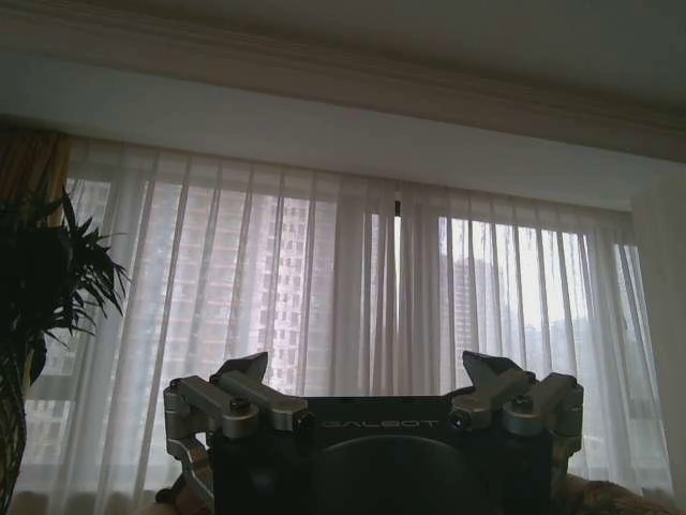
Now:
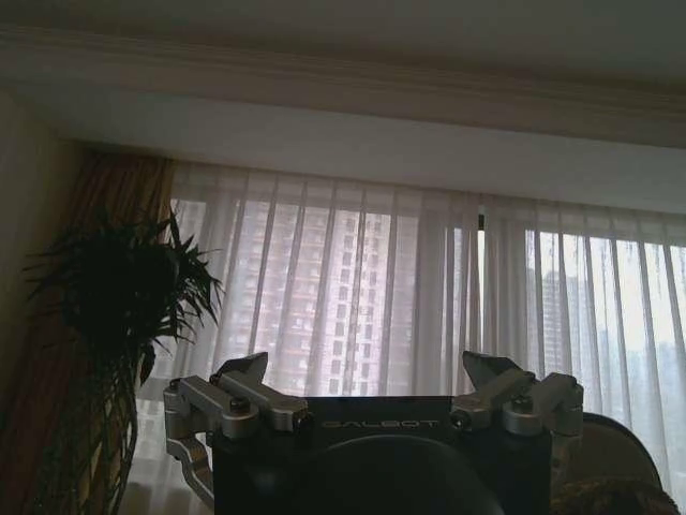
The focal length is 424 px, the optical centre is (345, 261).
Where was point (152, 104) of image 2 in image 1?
[38, 69]
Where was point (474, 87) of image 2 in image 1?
[388, 74]
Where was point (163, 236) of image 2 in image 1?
[54, 218]
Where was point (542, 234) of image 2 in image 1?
[454, 221]
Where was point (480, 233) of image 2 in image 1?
[396, 219]
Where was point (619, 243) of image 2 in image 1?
[520, 229]
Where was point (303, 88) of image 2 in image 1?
[214, 63]
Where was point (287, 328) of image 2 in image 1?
[205, 318]
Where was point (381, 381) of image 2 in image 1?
[300, 366]
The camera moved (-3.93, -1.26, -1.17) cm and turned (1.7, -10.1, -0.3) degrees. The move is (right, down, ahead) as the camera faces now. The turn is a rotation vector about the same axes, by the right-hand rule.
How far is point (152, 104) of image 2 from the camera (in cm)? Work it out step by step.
Match in image 1: (38, 69)
Lens distortion: small
Without the rotation = (38, 69) rotated by (-1.7, 10.1, 0.3) degrees = (144, 101)
Parallax in x = 144 - 152 = -8 px, too small to triangulate
Depth by eye ≈ 189.1 cm
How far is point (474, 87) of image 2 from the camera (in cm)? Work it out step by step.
Match in image 1: (388, 74)
Lens distortion: small
Without the rotation = (388, 74) rotated by (-1.7, 10.1, 0.3) degrees = (466, 83)
Parallax in x = 466 - 474 = -8 px, too small to triangulate
Depth by eye ≈ 182.8 cm
